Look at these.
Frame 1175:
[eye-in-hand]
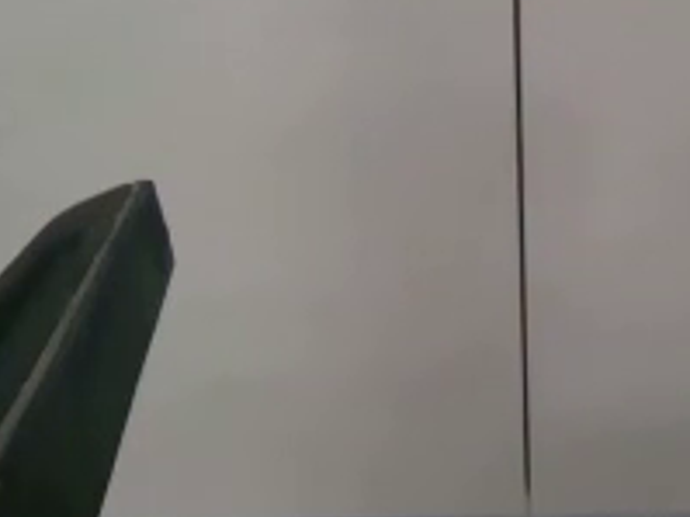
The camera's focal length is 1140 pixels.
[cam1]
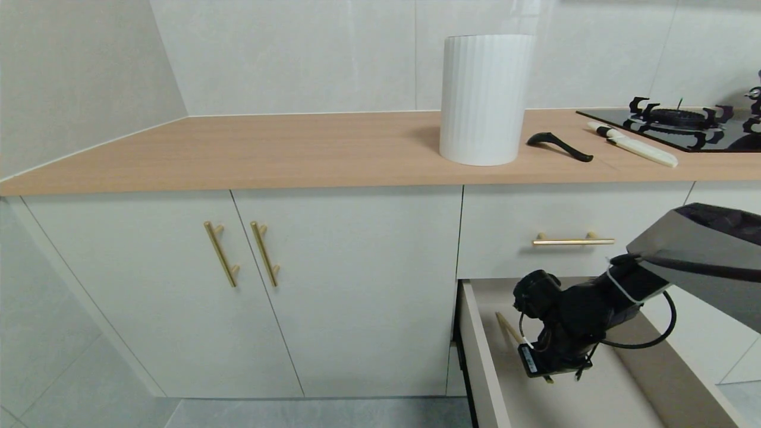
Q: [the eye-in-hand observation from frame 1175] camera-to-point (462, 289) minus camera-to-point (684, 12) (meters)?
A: Point (462, 289) is farther by 0.130 m.
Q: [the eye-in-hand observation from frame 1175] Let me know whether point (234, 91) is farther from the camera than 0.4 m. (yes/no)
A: yes
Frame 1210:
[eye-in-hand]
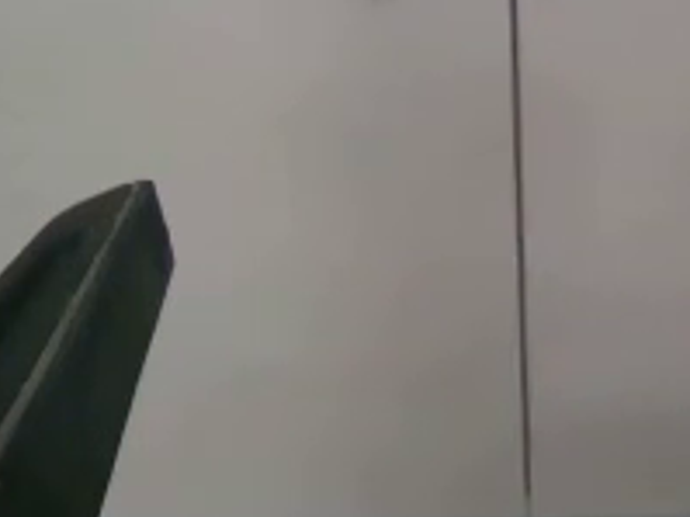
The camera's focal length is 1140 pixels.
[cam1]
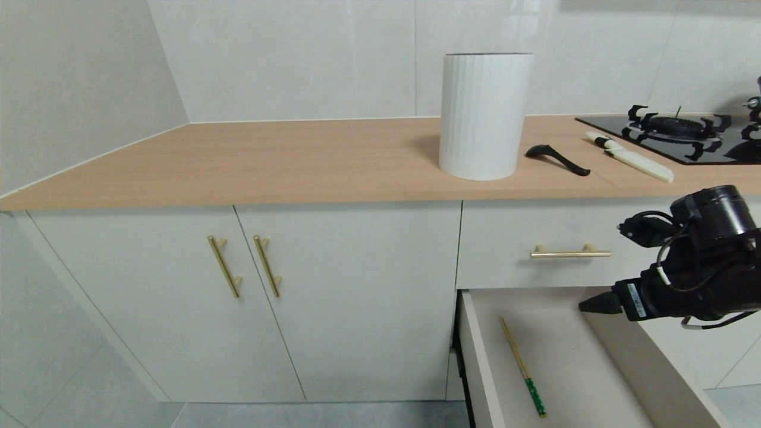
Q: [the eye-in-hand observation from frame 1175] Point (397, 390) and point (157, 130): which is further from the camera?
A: I think point (397, 390).
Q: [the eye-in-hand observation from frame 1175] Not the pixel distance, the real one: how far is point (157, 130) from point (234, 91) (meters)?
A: I get 0.048 m.
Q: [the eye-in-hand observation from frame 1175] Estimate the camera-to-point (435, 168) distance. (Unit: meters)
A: Its depth is about 0.593 m.
